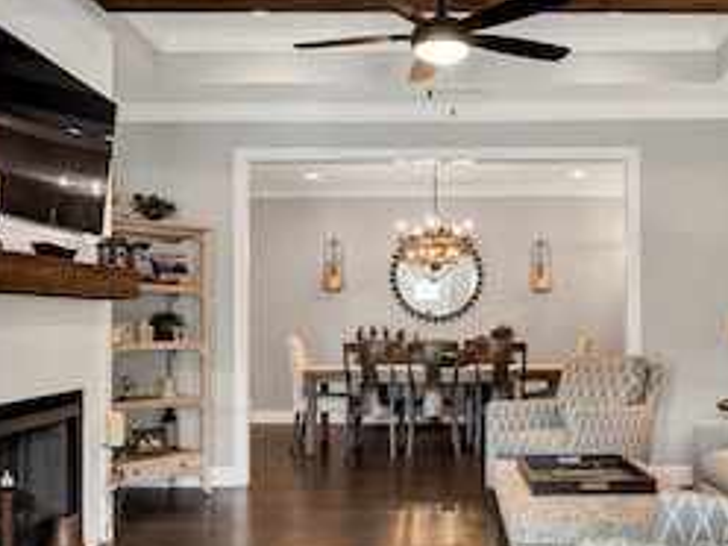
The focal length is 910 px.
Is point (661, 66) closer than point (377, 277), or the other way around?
point (661, 66)

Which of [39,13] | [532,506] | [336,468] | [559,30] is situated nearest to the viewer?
[532,506]

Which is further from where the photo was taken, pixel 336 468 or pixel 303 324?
pixel 303 324

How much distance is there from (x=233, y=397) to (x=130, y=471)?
96 centimetres

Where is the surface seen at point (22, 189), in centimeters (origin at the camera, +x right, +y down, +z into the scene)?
(-139, -33, 389)

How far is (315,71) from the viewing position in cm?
604

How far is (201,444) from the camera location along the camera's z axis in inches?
247

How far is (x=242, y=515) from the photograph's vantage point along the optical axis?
545cm

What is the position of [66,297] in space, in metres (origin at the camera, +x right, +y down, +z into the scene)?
(-1.31, 0.12, 4.18)

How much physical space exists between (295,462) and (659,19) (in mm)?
4360

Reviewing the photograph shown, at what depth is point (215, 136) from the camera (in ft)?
21.6

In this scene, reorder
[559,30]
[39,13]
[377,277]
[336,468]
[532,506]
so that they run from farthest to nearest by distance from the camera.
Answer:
1. [377,277]
2. [336,468]
3. [559,30]
4. [39,13]
5. [532,506]

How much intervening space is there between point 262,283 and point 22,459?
21.8 ft

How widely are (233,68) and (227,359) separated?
6.52 ft

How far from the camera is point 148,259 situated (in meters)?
6.10

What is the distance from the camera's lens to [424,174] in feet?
32.5

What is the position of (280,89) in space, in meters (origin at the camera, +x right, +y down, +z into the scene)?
(-0.54, -1.22, 6.26)

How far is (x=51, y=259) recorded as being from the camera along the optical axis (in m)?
3.86

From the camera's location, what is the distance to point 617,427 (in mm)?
5476

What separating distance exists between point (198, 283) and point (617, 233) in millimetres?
5897

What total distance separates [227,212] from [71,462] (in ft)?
8.15

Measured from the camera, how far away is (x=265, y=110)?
21.2ft

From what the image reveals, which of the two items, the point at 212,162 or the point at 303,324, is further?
the point at 303,324
